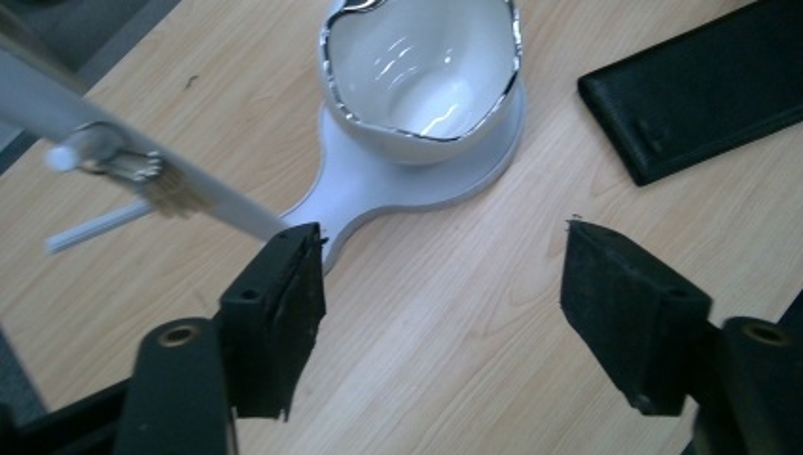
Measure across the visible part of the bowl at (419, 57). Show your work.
Real span: about 12.0 cm
Edges: (321, 82), (516, 82)
Apparent span = 516 - 321 = 195 px
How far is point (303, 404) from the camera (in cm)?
29.5
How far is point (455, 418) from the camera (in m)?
0.27
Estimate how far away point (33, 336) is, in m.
0.36
